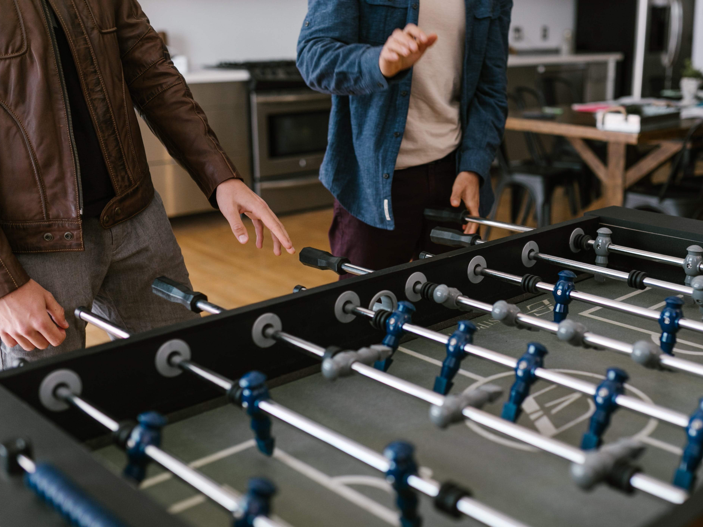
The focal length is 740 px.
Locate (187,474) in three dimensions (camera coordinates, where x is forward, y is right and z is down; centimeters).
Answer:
(62, -14, 18)

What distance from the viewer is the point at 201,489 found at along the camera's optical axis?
2.00 ft

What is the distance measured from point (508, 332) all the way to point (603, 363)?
151 millimetres

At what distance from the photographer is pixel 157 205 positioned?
1416mm

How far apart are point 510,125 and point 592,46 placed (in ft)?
12.3

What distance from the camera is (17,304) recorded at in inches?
45.1

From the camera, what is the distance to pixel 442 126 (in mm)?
1765

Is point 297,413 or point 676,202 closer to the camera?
point 297,413

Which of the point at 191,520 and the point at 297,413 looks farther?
the point at 297,413

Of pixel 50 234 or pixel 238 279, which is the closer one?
pixel 50 234

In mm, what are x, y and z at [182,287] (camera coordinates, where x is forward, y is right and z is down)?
(1035, -235, 34)

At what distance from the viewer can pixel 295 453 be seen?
783mm

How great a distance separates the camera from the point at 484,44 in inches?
68.7

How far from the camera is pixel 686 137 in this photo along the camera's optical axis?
3.11 meters

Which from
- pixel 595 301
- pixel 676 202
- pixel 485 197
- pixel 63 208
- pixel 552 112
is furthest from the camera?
pixel 552 112

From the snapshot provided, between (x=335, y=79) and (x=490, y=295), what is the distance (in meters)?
0.58

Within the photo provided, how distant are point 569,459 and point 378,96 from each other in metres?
1.16

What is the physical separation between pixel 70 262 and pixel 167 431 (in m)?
0.52

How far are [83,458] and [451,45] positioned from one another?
4.54 ft

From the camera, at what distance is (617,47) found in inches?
261

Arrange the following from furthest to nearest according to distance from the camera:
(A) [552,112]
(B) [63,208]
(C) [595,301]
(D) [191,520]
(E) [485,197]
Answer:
(A) [552,112] > (E) [485,197] > (B) [63,208] > (C) [595,301] > (D) [191,520]

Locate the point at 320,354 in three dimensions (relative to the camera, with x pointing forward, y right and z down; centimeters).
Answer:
(86, -4, 11)

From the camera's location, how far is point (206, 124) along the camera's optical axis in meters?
1.43
